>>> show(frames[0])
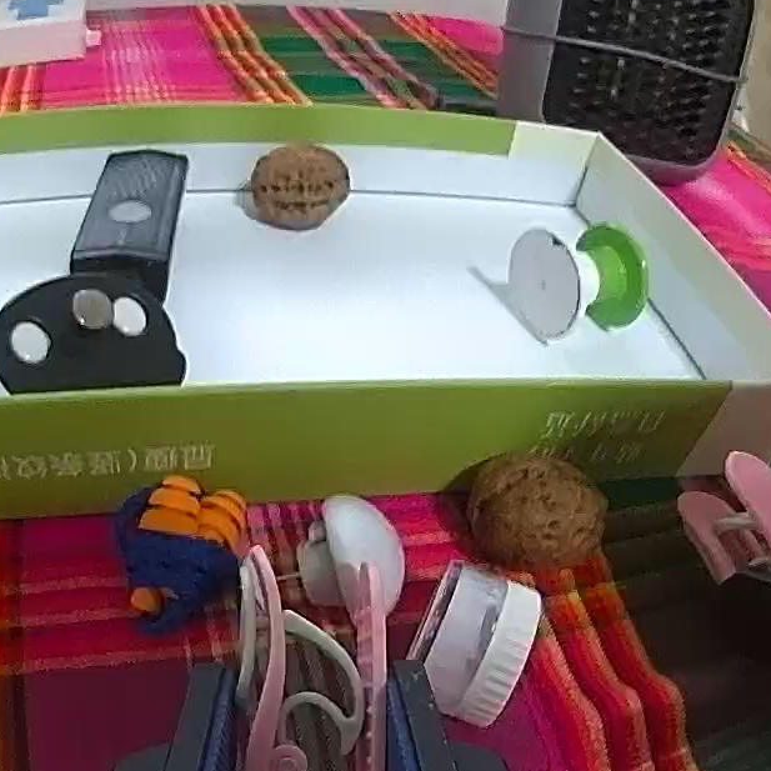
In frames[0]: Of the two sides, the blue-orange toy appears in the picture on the left.
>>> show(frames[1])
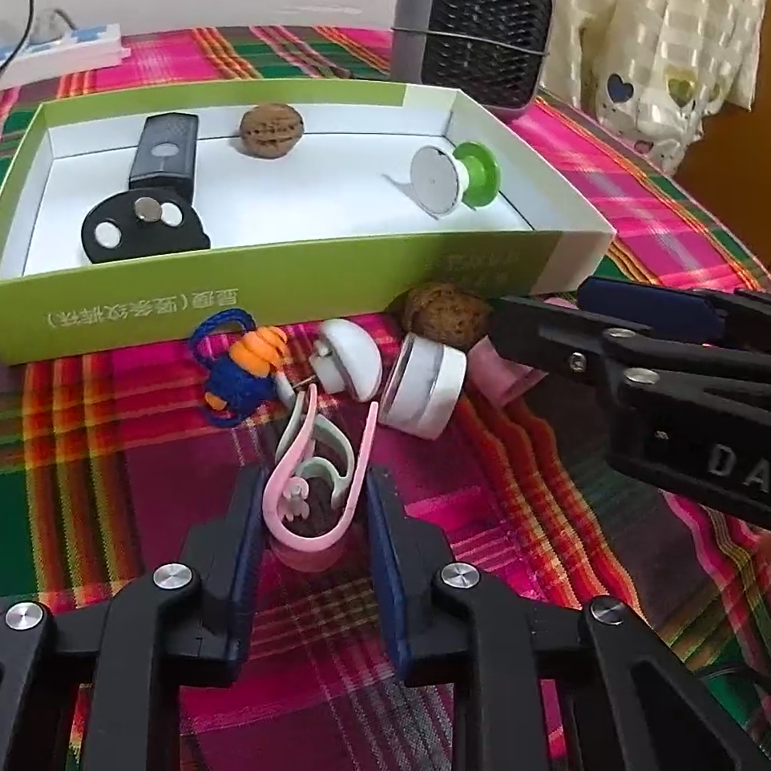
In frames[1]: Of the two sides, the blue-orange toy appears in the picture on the left.
